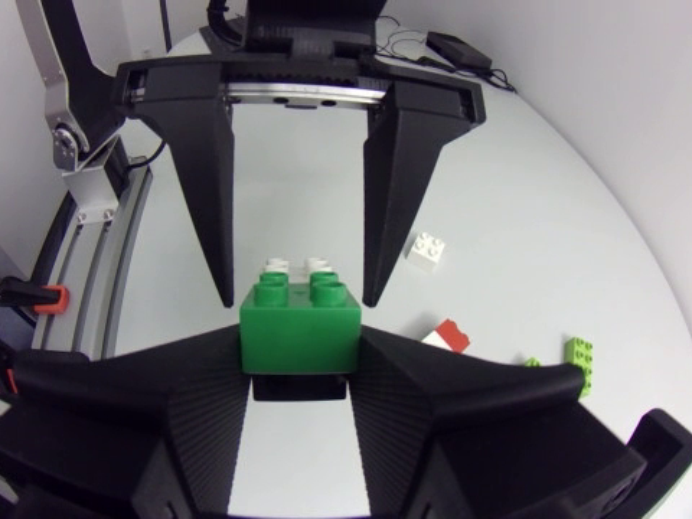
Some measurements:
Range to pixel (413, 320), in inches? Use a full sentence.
In this image, the depth of pixel (413, 320) is roughly 12.2 in.
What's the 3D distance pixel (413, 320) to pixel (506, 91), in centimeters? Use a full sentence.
Taking depth into account, pixel (413, 320) and pixel (506, 91) are 80.5 cm apart.
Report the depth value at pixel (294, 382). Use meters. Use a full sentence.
Measured from the camera, pixel (294, 382) is 0.093 m away.
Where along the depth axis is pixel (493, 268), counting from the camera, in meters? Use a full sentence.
Measured from the camera, pixel (493, 268) is 0.362 m away.
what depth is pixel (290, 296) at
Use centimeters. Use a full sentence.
The depth of pixel (290, 296) is 9.3 cm.
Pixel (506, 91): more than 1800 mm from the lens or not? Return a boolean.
False
